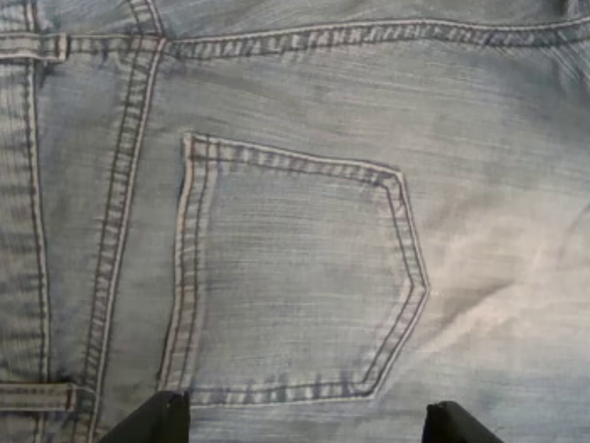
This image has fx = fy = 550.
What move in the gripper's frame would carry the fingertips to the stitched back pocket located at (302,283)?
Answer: 0.4 cm left / 7.6 cm down / 16.7 cm forward
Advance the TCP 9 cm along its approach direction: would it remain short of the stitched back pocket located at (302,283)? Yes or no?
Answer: yes
